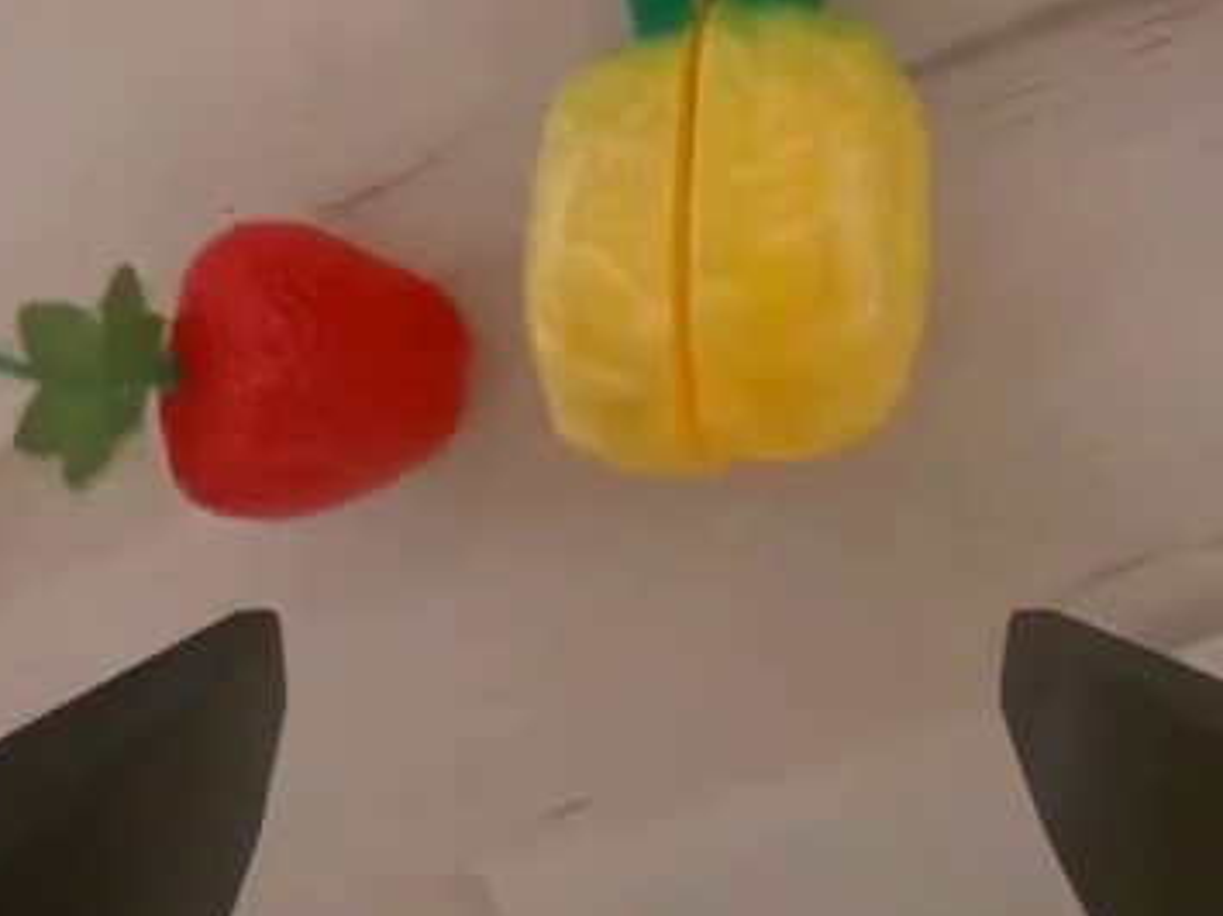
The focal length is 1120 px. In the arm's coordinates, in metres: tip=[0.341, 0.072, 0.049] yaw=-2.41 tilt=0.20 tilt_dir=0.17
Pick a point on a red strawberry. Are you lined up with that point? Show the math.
Red strawberry: pixel (308, 363)
Spot straight below the gripper: (693, 473)
Error right in the picture ≈ -0.047 m
Error up in the picture ≈ 0.021 m
Picture right, in the arm's axes = (cos(yaw), sin(yaw)) = (cos(-2.41), sin(-2.41)) = (-0.744, -0.668)
Picture up, in the arm's axes = (-sin(yaw), cos(yaw)) = (0.668, -0.744)
Move = error right × picture right + error up × picture up = -0.047 × (-0.744, -0.668) + 0.021 × (0.668, -0.744) = (0.049, 0.016) m
New position = tip + move = (0.341, 0.072) + (0.049, 0.016) = (0.390, 0.088) m
Distance to move = √(0.049² + 0.016²) = 0.052 m
Lined up (within 0.02 m)? 0.052 ≥ 0.02, so no
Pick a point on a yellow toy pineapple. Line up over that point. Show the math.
Yellow toy pineapple: pixel (728, 239)
Spot straight below the gripper: (693, 473)
Error right in the picture ≈ 0.004 m
Error up in the picture ≈ 0.038 m
Picture right, in the arm's axes = (cos(yaw), sin(yaw)) = (cos(-2.41), sin(-2.41)) = (-0.744, -0.668)
Picture up, in the arm's axes = (-sin(yaw), cos(yaw)) = (0.668, -0.744)
Move = error right × picture right + error up × picture up = 0.004 × (-0.744, -0.668) + 0.038 × (0.668, -0.744) = (0.022, -0.031) m
New position = tip + move = (0.341, 0.072) + (0.022, -0.031) = (0.363, 0.041) m
Distance to move = √(0.022² + (-0.031)²) = 0.038 m
Lined up already (within 0.02 m)? 0.038 ≥ 0.02, so no
